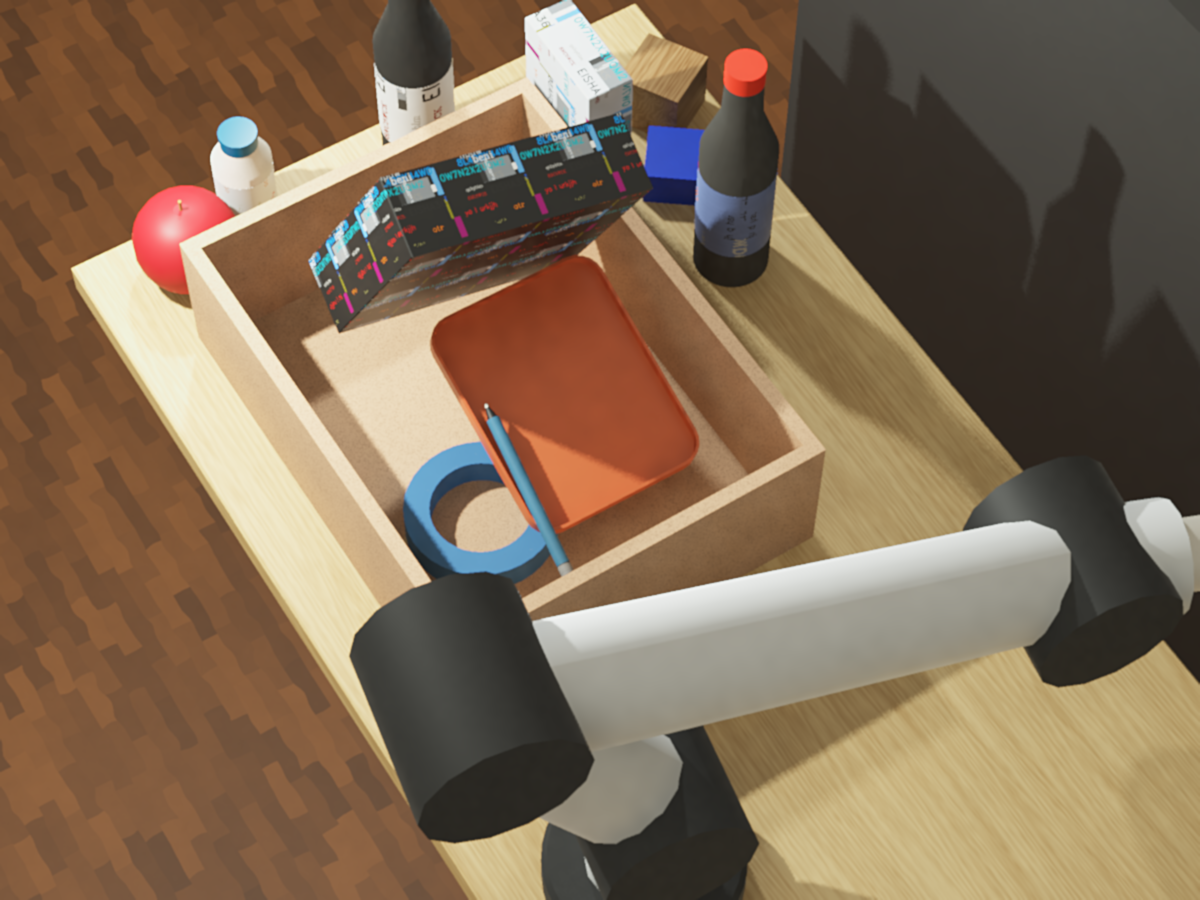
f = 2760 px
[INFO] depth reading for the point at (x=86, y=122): 3.41 m
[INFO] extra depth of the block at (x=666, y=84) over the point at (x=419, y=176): 0.34 m
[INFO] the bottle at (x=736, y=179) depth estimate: 2.05 m
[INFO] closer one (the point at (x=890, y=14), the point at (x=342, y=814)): The point at (x=890, y=14)
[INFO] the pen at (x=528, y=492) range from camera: 1.98 m
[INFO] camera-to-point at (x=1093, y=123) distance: 2.12 m
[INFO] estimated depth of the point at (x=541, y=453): 2.01 m
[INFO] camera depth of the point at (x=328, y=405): 2.09 m
